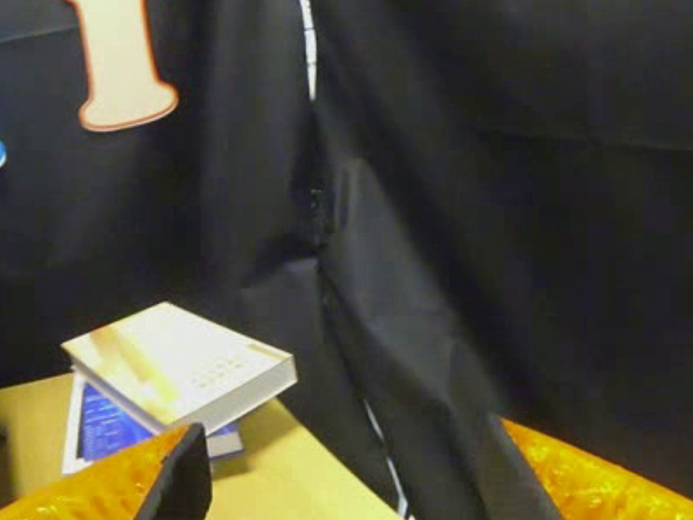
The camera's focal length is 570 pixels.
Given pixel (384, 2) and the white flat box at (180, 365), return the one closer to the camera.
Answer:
the white flat box at (180, 365)
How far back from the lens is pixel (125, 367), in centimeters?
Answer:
59.0 cm
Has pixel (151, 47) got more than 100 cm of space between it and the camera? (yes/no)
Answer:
no
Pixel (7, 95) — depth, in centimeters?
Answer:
66.9 cm
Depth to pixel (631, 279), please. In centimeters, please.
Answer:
53.3 cm
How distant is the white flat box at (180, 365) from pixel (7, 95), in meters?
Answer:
0.517 m
